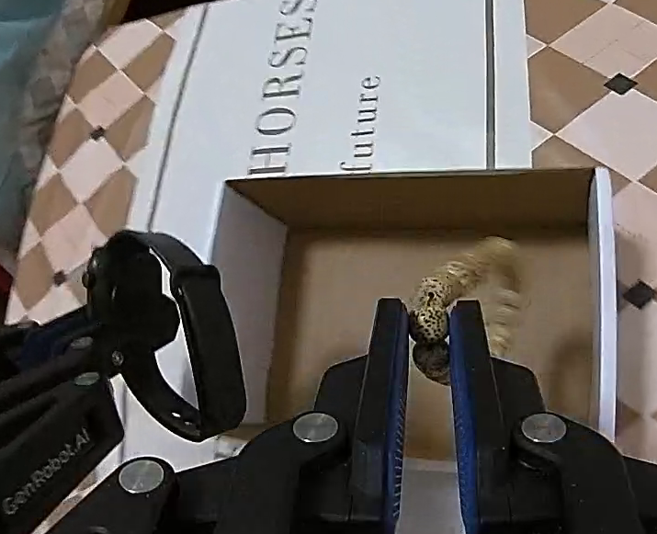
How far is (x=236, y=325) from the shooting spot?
285mm

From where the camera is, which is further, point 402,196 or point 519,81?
point 519,81

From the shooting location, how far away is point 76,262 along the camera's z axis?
399mm

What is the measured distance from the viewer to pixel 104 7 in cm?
56.1

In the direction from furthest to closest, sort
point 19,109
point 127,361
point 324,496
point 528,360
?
point 19,109 → point 528,360 → point 127,361 → point 324,496

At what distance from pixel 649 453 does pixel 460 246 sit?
14.3 centimetres

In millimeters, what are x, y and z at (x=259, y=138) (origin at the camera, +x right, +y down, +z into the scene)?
(-46, -82, 360)

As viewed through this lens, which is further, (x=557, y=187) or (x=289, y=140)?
(x=289, y=140)

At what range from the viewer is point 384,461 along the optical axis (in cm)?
8.1

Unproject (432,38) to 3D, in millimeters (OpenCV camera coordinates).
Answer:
(63, -142, 329)

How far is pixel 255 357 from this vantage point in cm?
30.2

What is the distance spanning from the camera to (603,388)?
0.601ft

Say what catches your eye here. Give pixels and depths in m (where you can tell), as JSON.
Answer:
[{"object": "speckled tan bead bracelet", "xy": [436, 311]}, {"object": "box", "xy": [413, 190], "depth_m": 0.252}, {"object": "watch", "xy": [184, 329]}]

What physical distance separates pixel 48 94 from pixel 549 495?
0.588 metres

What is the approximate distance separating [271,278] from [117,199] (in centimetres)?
16.0

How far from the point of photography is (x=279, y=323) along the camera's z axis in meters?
0.317

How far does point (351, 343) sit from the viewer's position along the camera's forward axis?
0.298 metres

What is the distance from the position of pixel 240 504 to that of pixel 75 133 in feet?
1.458
